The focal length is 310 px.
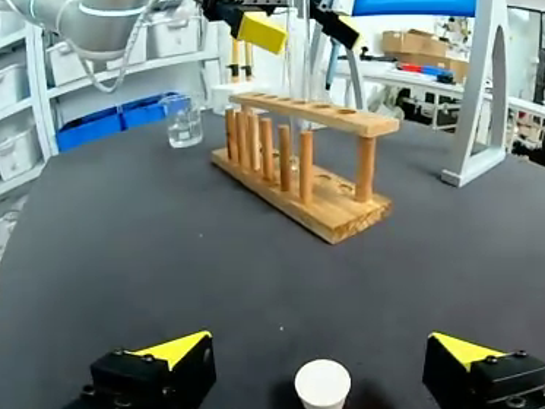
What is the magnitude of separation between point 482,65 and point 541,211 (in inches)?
6.69

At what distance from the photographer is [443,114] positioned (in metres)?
2.927

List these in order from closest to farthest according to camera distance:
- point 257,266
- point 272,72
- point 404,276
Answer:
point 404,276 < point 257,266 < point 272,72

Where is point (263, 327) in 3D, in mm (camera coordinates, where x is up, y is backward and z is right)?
(-67, -160, -6)

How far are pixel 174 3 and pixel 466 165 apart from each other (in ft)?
6.811

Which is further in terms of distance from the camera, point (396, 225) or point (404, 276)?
point (396, 225)

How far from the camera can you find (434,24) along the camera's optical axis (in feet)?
11.189

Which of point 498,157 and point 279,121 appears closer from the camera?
point 498,157

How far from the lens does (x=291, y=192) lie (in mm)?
277

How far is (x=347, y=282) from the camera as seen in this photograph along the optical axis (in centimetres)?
18.6

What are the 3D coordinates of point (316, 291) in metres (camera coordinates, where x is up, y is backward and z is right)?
(-0.053, -0.182, 0.026)

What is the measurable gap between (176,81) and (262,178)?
2.265 metres

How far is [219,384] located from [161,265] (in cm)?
11.4

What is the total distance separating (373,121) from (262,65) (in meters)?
2.596

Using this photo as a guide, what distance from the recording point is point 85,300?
18.8 centimetres

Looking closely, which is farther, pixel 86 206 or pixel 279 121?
pixel 279 121

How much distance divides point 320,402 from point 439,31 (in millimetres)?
4853

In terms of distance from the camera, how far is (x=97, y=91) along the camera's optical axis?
1.922 m

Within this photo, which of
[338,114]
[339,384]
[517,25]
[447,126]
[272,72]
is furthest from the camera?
[517,25]

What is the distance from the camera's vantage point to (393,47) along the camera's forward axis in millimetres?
2910

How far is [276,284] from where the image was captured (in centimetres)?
19.2

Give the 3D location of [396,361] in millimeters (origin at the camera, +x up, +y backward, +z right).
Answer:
(-77, -129, 59)

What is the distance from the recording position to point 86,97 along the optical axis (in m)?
1.891
